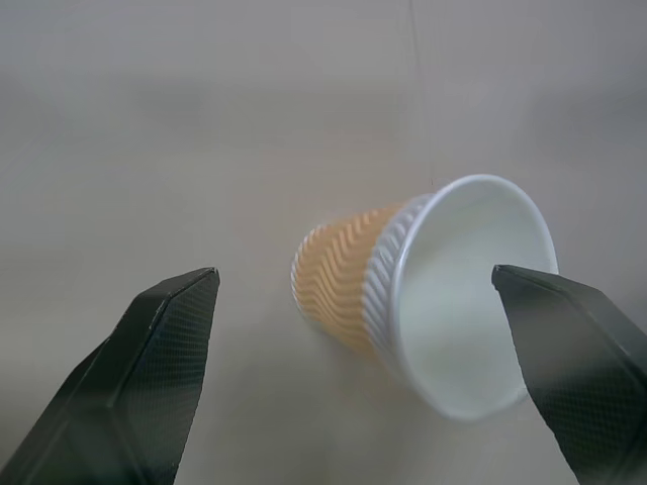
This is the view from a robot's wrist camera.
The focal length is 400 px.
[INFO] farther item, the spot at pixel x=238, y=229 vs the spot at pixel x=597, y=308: the spot at pixel x=238, y=229
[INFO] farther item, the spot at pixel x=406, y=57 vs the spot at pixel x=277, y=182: the spot at pixel x=406, y=57
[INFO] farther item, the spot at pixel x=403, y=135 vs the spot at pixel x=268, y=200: the spot at pixel x=403, y=135
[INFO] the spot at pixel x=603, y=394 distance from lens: 6.4 centimeters
